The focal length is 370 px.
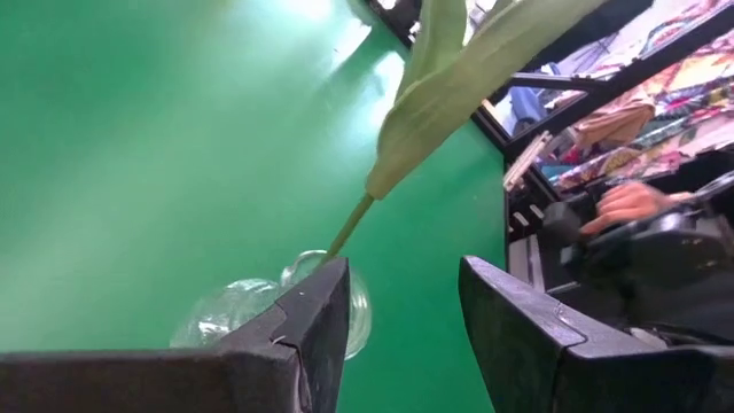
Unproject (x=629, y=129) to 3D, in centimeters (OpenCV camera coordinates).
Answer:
(174.3, -54.7, 248.2)

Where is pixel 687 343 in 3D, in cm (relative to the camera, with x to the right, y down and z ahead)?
(107.4, 45.3, 124.6)

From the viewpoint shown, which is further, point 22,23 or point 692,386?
point 22,23

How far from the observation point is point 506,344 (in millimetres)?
77

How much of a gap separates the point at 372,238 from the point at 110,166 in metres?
0.25

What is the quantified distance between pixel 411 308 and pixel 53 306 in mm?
303

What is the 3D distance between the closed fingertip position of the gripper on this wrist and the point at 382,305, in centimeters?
27.9

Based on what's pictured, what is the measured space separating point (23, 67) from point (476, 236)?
21.12 inches

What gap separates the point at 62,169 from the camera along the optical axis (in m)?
0.24

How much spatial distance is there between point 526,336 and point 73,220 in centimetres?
26.8

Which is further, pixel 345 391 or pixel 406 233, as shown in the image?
pixel 406 233

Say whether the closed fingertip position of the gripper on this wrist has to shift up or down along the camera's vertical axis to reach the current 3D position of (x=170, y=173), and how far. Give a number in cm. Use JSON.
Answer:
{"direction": "up", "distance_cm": 4.7}

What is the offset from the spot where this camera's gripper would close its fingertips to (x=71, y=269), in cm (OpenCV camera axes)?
(-18.7, 1.6, 10.8)

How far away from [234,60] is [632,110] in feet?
9.09

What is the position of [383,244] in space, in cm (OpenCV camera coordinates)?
(1.4, 3.9, 42.1)

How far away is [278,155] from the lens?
1.221 ft

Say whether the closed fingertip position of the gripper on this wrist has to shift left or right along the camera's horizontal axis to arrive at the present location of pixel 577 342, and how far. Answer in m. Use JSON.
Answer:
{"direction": "right", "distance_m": 0.023}

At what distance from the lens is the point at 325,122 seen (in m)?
0.45

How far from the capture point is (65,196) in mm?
232

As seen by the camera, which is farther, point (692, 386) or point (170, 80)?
point (170, 80)

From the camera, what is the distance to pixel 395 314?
0.38m

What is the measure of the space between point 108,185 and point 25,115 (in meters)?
0.06

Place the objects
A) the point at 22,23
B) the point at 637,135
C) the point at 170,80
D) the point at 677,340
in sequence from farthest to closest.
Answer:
the point at 637,135, the point at 677,340, the point at 170,80, the point at 22,23

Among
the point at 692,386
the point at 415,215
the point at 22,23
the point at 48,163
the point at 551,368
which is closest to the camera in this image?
the point at 692,386

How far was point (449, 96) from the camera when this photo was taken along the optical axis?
103 millimetres

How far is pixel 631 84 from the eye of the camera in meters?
0.67

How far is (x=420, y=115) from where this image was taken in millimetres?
107
